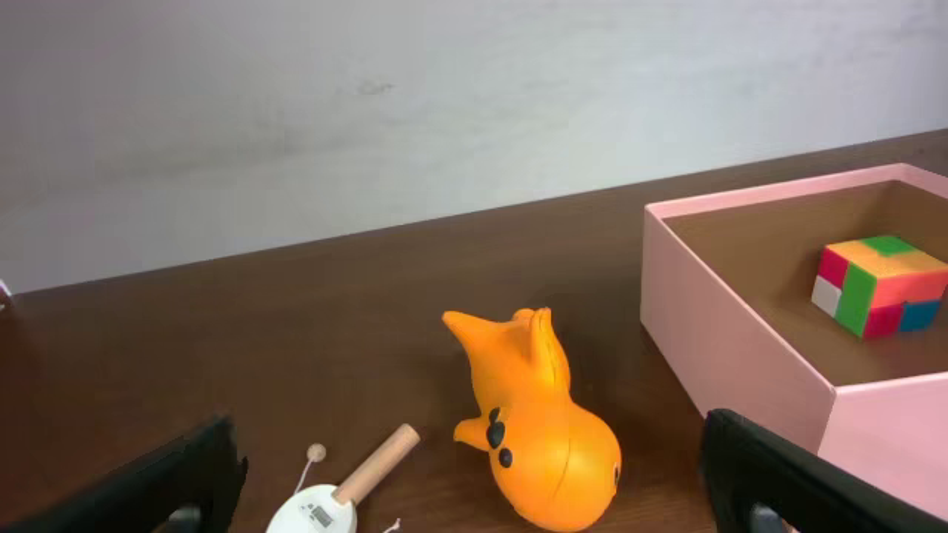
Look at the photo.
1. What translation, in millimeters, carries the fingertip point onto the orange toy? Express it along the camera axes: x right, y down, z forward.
(34, 47, 128)
